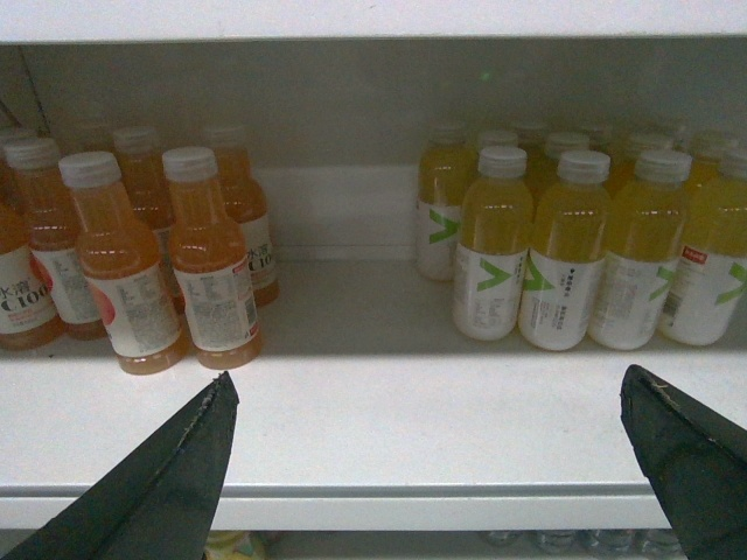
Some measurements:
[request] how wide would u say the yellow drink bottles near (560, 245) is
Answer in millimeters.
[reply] 62mm
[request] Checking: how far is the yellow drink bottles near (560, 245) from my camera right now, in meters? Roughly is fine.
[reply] The yellow drink bottles near (560, 245) sits about 0.40m away.
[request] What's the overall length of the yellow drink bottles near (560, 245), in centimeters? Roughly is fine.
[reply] That's around 18cm.
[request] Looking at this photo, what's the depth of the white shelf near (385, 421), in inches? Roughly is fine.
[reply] 15in, roughly.
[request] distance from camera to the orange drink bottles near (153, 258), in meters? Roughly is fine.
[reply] Looks like 0.40m.
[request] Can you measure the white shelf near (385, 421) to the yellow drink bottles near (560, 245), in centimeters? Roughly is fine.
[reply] Roughly 21cm in a straight line.
